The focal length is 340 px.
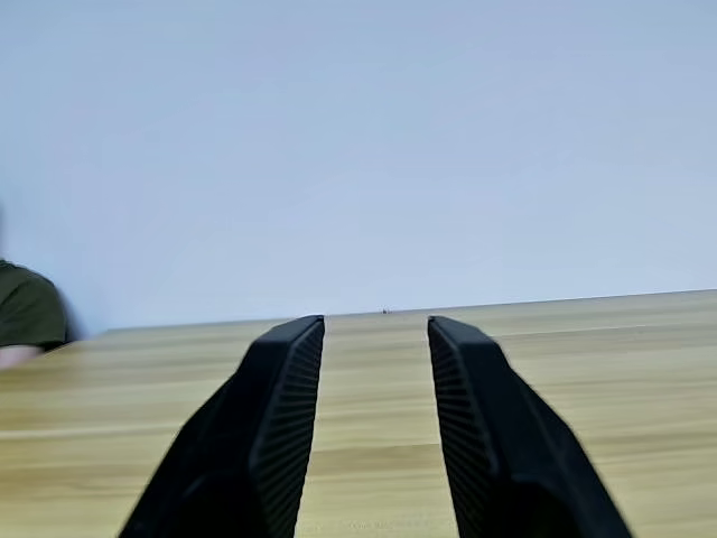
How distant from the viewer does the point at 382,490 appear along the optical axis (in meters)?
0.261

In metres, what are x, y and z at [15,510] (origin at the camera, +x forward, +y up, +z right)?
(0.256, -0.172, -0.275)

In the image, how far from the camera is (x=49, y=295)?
2.341 feet

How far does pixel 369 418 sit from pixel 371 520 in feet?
0.420

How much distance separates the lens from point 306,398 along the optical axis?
8.0 cm

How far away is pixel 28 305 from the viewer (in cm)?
68.4

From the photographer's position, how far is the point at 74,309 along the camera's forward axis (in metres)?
0.760

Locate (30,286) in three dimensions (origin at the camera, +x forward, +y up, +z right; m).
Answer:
(0.692, 0.011, -0.686)

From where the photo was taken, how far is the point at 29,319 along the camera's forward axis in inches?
26.76

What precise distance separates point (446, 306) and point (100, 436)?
624mm

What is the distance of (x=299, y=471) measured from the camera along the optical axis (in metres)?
0.073

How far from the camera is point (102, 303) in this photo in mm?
754

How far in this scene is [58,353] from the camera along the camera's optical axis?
645 millimetres

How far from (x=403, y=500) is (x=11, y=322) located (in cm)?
84.5

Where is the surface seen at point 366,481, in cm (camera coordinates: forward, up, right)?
(27.1, -15.1, 0.2)
